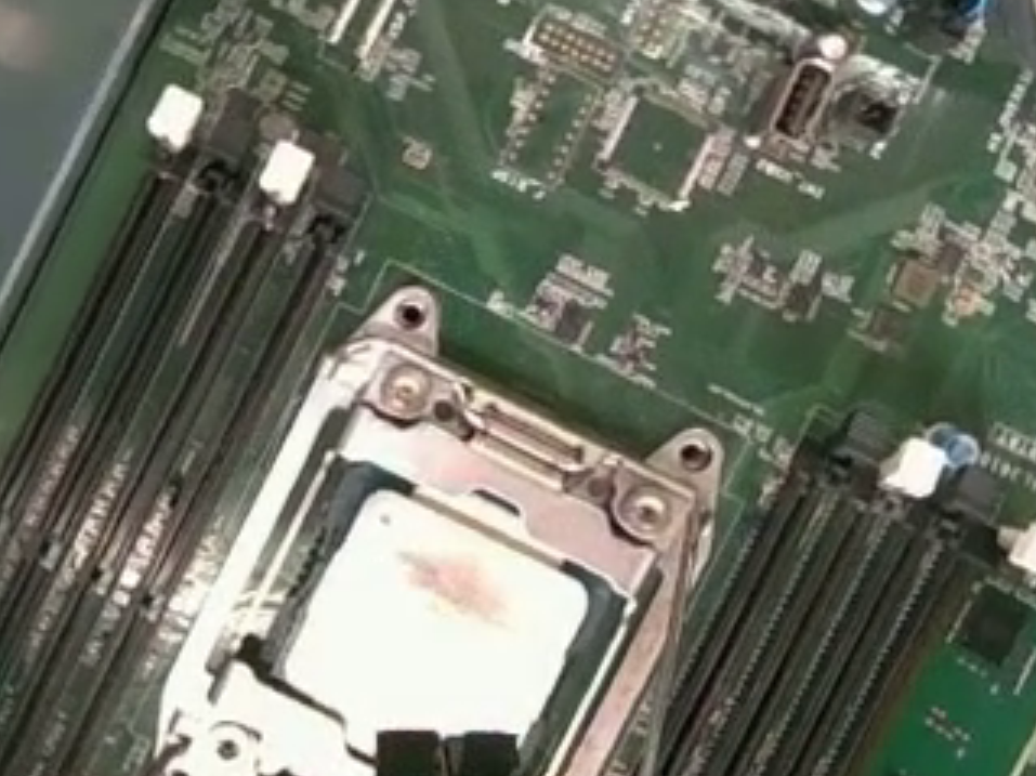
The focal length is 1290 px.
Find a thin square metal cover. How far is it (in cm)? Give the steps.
Location: (436, 628)
Edge pixels: (316, 586), (546, 700)
Span in the image = √((546 - 316)² + (700 - 586)²) = 257 px
Real span ≈ 4.4 cm
Depth = focal length · real span / span in the image = 1290 · 4.4 / 257 = 22.1 cm
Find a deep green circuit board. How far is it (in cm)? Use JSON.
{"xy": [654, 264], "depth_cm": 22.7}
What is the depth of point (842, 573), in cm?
22.3
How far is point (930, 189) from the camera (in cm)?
22.6
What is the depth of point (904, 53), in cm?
22.6
